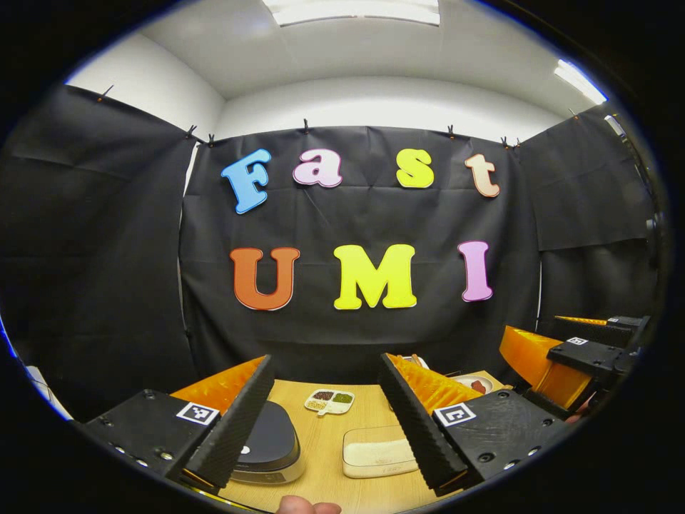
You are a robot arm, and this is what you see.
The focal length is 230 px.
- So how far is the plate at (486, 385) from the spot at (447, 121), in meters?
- 1.525 m
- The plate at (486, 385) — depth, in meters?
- 0.596 m
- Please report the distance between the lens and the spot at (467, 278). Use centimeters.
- 86.2 cm
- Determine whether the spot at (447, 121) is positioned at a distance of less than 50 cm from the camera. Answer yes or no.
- no
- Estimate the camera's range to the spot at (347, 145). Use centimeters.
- 100.4 cm
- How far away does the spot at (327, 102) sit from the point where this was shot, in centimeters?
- 111.8 cm
